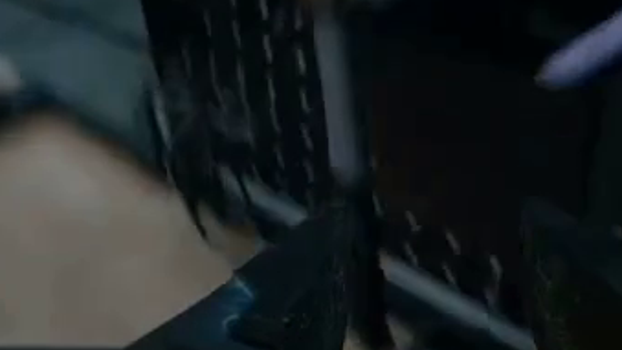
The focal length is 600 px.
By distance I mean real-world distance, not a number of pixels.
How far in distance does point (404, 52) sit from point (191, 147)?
13.89 inches

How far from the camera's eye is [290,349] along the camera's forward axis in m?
0.063

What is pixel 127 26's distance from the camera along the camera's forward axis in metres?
2.705

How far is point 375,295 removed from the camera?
391mm

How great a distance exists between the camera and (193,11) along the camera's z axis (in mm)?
465

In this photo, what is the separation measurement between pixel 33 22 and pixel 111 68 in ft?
2.067

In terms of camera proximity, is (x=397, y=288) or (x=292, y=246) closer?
(x=292, y=246)

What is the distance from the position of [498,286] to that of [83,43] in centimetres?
254.1

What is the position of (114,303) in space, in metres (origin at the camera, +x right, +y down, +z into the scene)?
(-0.151, 0.099, 0.495)

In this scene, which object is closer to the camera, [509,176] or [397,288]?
[509,176]

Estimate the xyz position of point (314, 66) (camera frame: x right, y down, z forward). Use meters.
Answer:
(0.003, -0.074, 0.406)

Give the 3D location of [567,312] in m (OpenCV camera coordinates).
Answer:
(0.036, 0.019, 0.082)

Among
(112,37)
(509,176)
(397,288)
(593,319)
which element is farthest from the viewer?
(112,37)

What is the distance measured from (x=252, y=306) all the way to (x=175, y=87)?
19.03 inches

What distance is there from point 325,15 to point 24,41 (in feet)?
8.859

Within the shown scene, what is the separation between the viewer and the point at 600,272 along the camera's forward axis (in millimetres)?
72

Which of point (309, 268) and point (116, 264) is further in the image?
point (116, 264)

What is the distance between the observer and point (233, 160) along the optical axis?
0.535m

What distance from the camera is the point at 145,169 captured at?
62.2 cm

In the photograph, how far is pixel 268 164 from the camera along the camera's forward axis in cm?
50.2

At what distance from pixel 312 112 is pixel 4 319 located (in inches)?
11.23

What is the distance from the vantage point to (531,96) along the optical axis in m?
0.170

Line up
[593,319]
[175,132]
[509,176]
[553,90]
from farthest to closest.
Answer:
[175,132], [509,176], [553,90], [593,319]
